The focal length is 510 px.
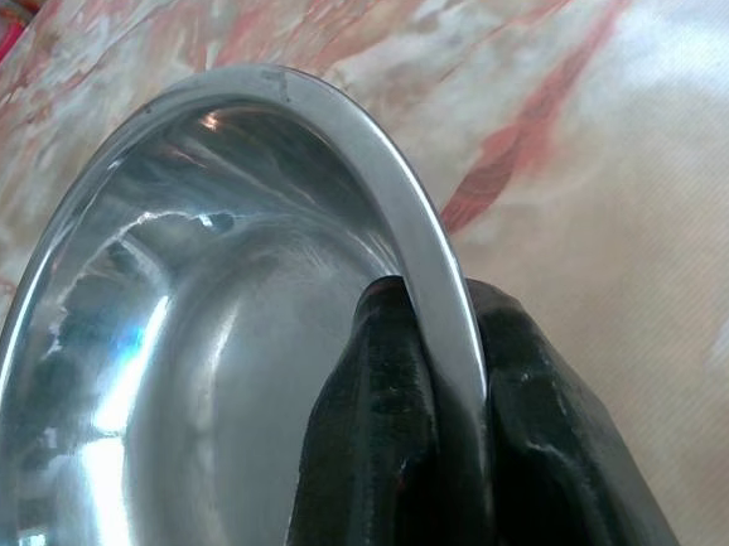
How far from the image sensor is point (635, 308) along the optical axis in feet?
0.410

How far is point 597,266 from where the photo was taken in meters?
0.134

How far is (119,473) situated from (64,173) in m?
0.292

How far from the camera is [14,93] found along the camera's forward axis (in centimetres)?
57.0

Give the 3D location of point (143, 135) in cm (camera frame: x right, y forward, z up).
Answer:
(-5.9, 13.5, 3.7)

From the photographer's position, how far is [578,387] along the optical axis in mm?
61

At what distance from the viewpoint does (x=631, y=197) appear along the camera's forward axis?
0.137 metres

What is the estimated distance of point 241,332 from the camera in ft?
0.517

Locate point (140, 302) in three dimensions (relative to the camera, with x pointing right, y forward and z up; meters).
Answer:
(-0.075, 0.172, -0.010)

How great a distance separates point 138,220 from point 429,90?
0.118 m

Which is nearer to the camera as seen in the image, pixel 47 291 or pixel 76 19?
pixel 47 291

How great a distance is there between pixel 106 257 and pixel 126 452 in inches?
2.54

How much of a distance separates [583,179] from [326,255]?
7.9 cm

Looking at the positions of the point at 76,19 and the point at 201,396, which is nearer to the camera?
the point at 201,396

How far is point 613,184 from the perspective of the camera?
5.56 inches

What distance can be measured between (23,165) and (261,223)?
1.329 ft

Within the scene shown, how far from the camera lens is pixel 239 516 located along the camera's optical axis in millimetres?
143

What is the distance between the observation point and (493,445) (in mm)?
61

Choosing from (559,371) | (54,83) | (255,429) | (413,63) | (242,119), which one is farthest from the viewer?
(54,83)

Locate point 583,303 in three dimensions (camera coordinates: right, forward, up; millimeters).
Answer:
(58, 133, -8)

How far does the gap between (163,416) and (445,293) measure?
13.4 cm

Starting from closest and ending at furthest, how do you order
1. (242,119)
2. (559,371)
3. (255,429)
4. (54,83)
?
(559,371) → (242,119) → (255,429) → (54,83)

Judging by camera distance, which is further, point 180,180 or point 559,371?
point 180,180
